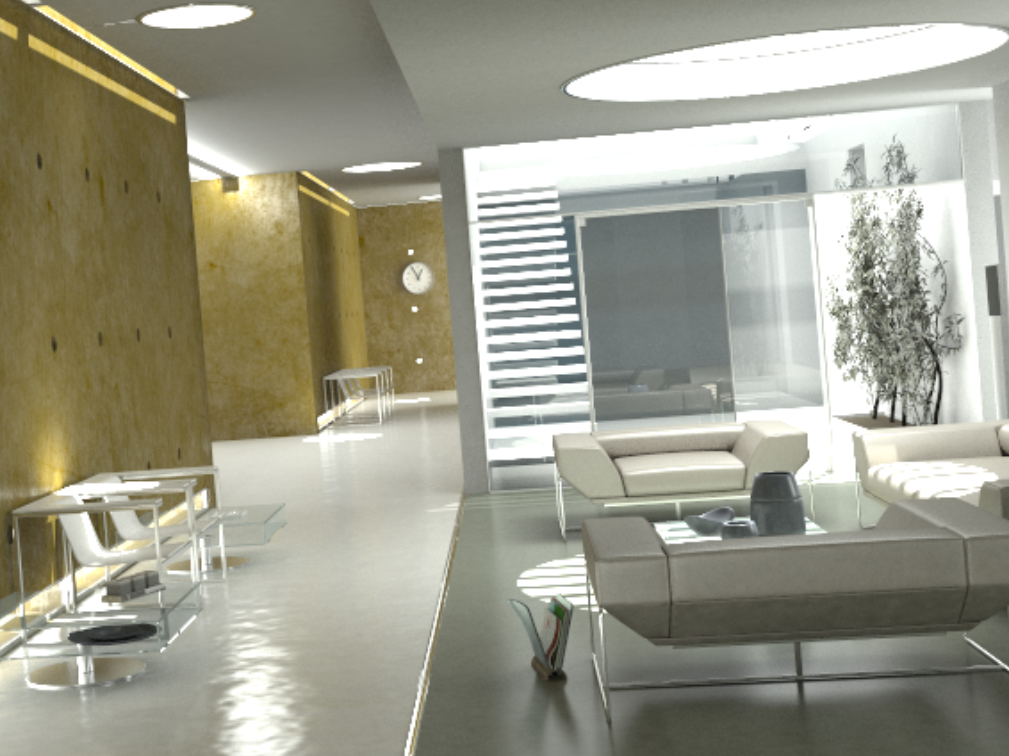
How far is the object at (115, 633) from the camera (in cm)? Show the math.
Opposite edges: (81, 634), (149, 627)
Physical size ≈ 29.4 cm
Size in the image = √((149 - 81)² + (634 - 627)²) = 68 px
Focal length ≈ 1580 px
Depth = focal length × physical size / size in the image = 1580 × 29.4 / 68 = 683.1 cm
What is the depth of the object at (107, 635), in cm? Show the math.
Opposite edges: (68, 638), (157, 629)
Physical size ≈ 38.0 cm
Size in the image = √((157 - 68)² + (638 - 629)²) = 89 px
Depth = focal length × physical size / size in the image = 1580 × 38.0 / 89 = 674.6 cm
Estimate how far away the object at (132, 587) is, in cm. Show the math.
Opposite edges: (105, 591), (160, 581)
Physical size ≈ 24.9 cm
Size in the image = √((160 - 105)² + (591 - 581)²) = 56 px
Depth = focal length × physical size / size in the image = 1580 × 24.9 / 56 = 702.5 cm
